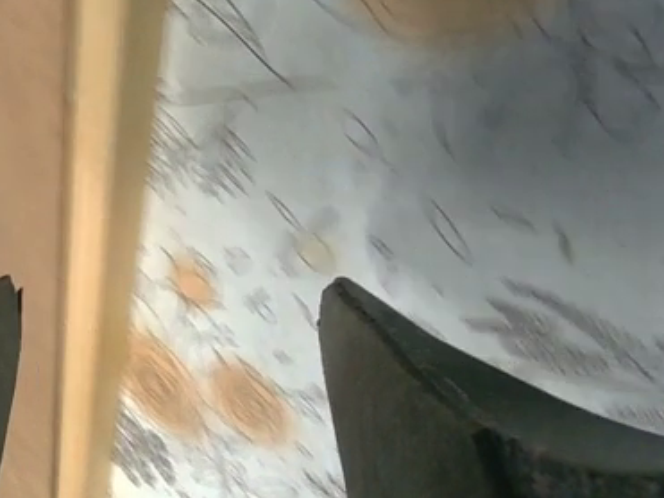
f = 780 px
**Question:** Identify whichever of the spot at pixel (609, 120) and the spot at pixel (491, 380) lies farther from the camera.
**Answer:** spot at pixel (609, 120)

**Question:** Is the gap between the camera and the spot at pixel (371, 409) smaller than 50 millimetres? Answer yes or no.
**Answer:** no

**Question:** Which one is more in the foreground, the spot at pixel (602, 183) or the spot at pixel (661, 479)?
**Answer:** spot at pixel (661, 479)

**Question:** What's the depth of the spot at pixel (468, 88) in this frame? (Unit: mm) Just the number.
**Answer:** 137

